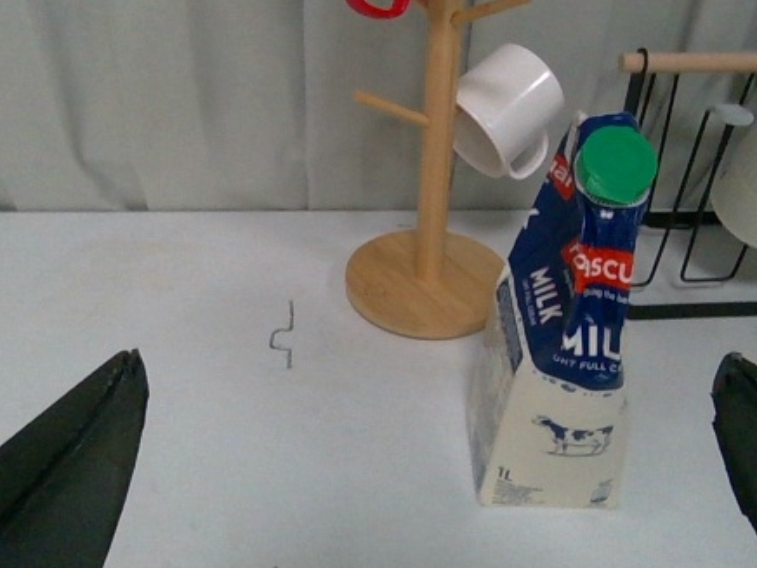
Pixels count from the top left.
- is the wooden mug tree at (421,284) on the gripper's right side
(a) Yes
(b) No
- (a)
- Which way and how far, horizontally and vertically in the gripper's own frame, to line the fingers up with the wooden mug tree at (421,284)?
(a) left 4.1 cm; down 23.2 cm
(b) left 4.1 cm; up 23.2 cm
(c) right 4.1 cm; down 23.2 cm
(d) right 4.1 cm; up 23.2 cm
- (c)
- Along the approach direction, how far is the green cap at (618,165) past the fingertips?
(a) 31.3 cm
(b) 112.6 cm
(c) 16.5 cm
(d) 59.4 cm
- (c)
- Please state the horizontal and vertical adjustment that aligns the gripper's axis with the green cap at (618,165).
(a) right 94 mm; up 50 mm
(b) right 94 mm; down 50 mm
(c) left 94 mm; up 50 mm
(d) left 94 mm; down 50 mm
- (b)
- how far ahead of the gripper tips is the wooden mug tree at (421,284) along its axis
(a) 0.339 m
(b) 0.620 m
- (a)
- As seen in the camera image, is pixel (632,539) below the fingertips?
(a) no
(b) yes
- (b)
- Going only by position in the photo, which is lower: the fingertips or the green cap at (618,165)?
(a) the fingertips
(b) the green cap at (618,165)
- (a)
